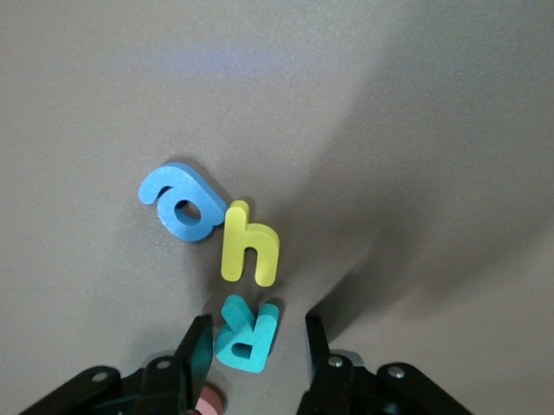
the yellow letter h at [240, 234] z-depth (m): 0.136
